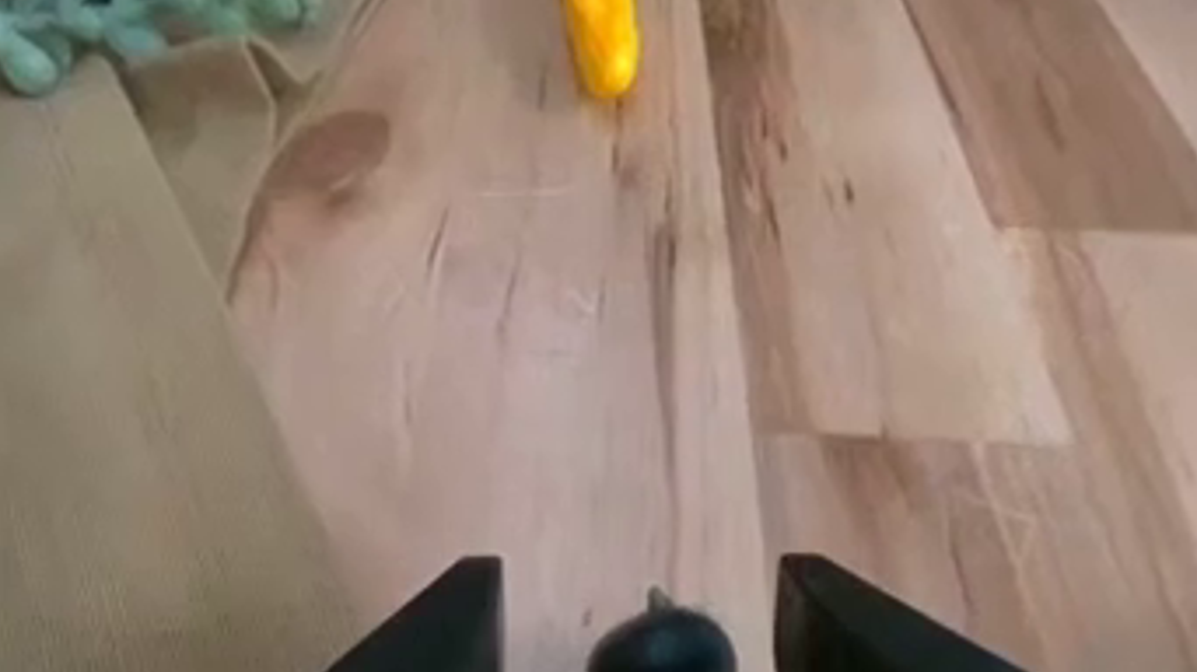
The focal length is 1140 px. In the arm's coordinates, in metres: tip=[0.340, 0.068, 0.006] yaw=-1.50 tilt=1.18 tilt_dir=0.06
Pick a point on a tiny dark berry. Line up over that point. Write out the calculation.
Tiny dark berry: pixel (663, 666)
Spot straight below the gripper: (648, 647)
Offset right in the picture ≈ 0.001 m
Offset up in the picture ≈ -0.002 m
Picture right, in the arm's axes = (cos(yaw), sin(yaw)) = (cos(-1.50), sin(-1.50)) = (0.071, -0.997)
Picture up, in the arm's axes = (-sin(yaw), cos(yaw)) = (0.997, 0.071)
Move = offset right · picture right + offset up · picture up = 0.001 · (0.071, -0.997) + (-0.002) · (0.997, 0.071) = (-0.002, -0.001) m
Goal = tip + move = (0.340, 0.068) + (-0.002, -0.001) = (0.338, 0.067) m
Length of the move = √((-0.002)² + (-0.001)²) = 0.002 m
Lined up before moving (within 0.02 m)? 0.002 < 0.02, so yes
